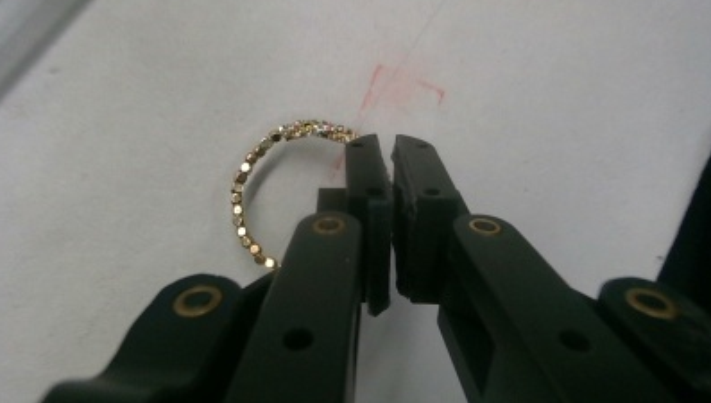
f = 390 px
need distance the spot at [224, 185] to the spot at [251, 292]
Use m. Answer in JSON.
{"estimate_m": 0.052}
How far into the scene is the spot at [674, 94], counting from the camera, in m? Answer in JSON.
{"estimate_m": 0.140}
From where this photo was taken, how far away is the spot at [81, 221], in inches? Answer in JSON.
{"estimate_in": 4.2}
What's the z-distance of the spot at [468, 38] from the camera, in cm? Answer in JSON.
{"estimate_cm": 13.2}
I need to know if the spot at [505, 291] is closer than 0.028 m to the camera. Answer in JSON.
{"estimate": false}
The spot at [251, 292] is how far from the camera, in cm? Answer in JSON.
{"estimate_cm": 7.0}
